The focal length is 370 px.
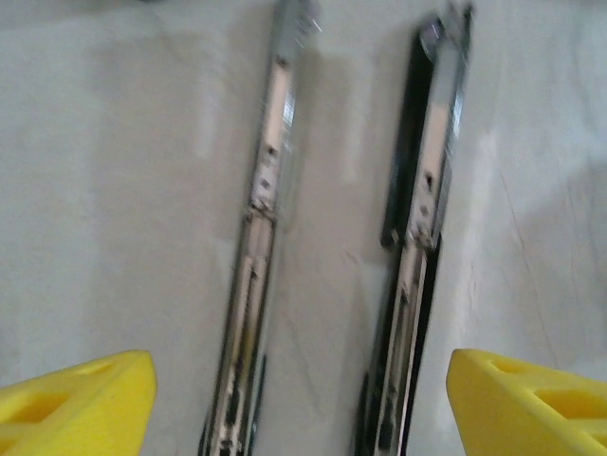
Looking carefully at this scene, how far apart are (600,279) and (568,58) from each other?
14.2 centimetres

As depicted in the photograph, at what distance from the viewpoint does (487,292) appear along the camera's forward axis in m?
0.222

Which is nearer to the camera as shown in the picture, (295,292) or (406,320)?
(406,320)

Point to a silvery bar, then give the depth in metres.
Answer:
(261, 247), 0.202 metres

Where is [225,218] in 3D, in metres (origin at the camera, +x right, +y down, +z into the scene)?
(-0.044, -0.006, 0.227)

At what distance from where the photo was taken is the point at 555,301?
8.72 inches

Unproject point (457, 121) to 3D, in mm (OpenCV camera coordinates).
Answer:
(92, -62, 213)

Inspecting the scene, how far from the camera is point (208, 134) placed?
233mm

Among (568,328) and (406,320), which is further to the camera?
(568,328)

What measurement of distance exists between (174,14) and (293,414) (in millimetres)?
261

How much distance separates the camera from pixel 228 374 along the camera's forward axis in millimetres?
195

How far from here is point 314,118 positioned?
0.234 meters

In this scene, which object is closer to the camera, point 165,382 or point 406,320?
point 406,320

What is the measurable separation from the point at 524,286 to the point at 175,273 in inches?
8.29

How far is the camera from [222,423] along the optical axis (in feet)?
0.625

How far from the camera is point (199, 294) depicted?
0.222 meters

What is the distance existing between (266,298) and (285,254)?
0.118 ft

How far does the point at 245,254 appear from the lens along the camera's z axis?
202mm
